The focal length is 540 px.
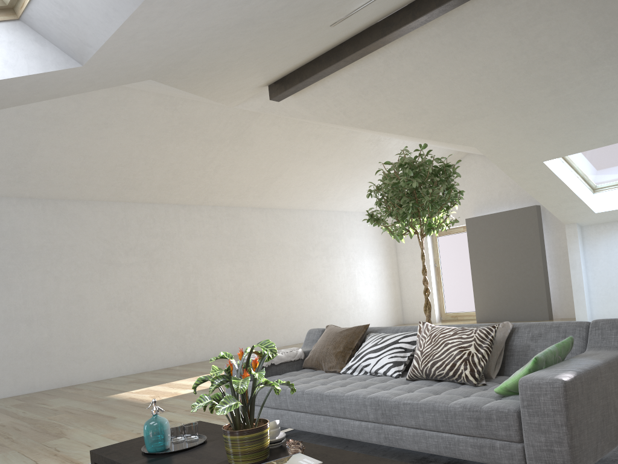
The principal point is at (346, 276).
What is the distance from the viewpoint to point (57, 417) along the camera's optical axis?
17.9 feet

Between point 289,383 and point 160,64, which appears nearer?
point 289,383

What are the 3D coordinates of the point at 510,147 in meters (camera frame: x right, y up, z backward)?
(2.25, 1.76, -7.31)

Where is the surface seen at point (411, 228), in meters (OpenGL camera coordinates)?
(0.52, 0.38, -4.20)

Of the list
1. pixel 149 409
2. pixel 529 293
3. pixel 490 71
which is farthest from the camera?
pixel 529 293

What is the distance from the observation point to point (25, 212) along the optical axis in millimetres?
7673

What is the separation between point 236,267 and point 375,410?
300 inches

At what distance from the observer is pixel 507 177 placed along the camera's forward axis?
36.5ft

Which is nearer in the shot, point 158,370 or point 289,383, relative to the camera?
point 289,383

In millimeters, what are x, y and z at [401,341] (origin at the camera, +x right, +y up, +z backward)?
(358, -424, -3493)

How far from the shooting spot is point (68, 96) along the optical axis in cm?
628

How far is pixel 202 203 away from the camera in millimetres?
9606

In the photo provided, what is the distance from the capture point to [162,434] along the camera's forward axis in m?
2.46

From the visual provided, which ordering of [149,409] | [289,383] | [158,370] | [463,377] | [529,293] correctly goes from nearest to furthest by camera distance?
[289,383], [463,377], [149,409], [158,370], [529,293]

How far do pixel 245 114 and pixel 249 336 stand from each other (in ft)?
13.9

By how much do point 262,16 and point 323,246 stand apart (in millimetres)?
8071

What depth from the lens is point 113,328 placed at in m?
8.40

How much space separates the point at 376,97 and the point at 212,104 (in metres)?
2.27

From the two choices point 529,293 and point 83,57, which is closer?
point 83,57

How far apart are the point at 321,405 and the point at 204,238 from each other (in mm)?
7078

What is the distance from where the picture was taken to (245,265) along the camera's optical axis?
1020 centimetres

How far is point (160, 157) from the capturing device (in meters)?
7.97

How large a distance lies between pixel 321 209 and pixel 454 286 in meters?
3.57
